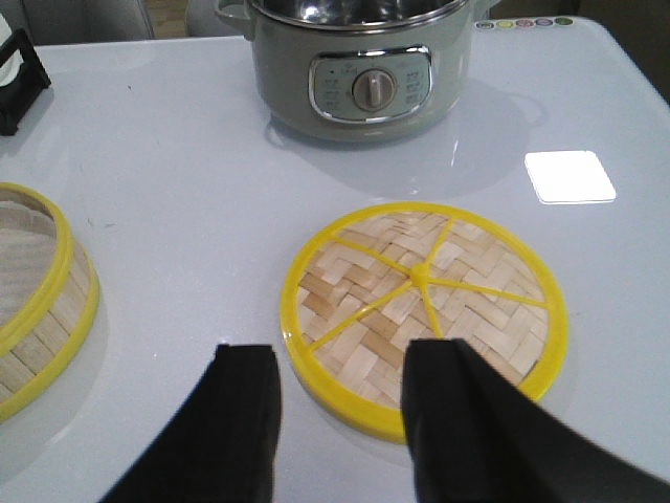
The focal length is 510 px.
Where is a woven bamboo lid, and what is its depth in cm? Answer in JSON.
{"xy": [396, 272], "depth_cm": 40.2}
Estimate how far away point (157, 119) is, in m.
0.63
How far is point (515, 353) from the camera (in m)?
0.37
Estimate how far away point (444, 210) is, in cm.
47.2
